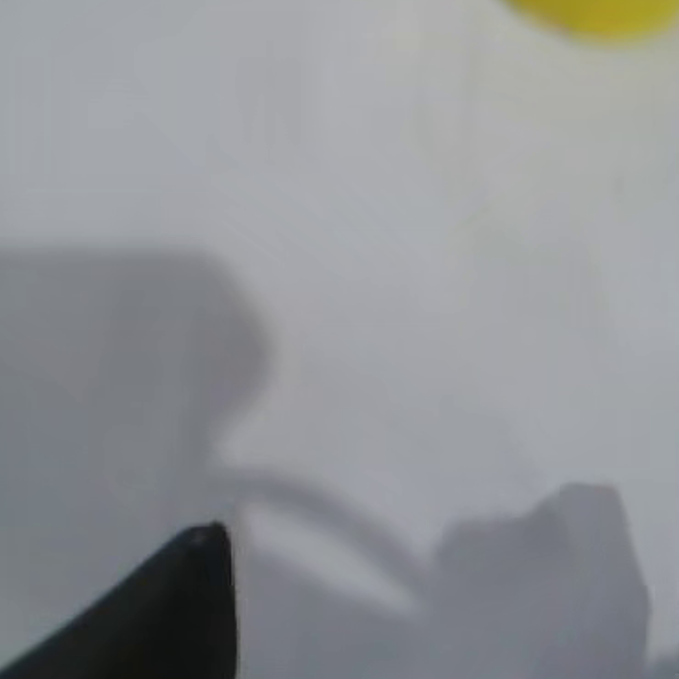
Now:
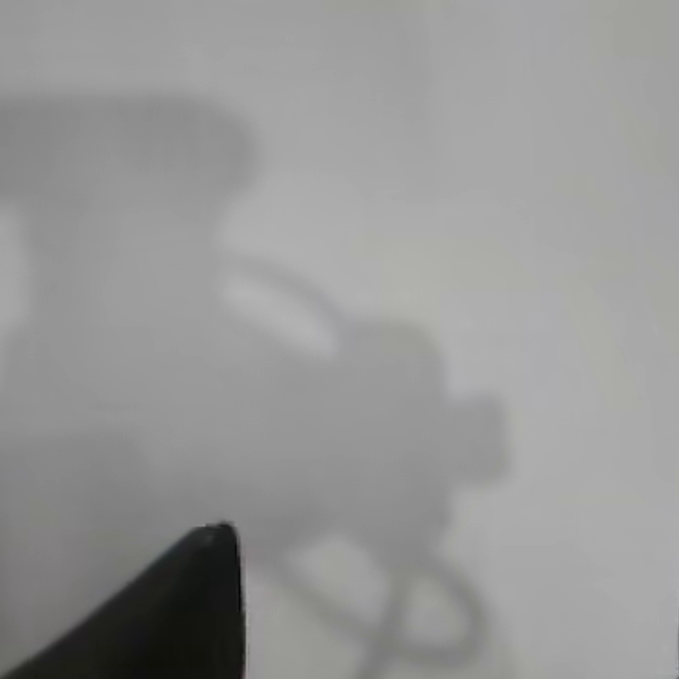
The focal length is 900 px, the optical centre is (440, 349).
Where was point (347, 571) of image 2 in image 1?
out of view
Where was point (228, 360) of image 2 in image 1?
out of view
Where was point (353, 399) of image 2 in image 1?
out of view
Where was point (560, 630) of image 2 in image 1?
out of view
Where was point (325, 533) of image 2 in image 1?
out of view
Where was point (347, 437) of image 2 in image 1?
out of view
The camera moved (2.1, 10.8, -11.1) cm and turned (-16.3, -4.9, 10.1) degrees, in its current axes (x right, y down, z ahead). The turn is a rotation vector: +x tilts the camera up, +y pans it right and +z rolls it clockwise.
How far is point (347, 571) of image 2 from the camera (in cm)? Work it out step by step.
Match in image 1: out of view, so can't triangulate
Depth ≈ 23.0 cm
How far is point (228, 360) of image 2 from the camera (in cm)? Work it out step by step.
Match in image 1: out of view, so can't triangulate
Depth ≈ 23.5 cm
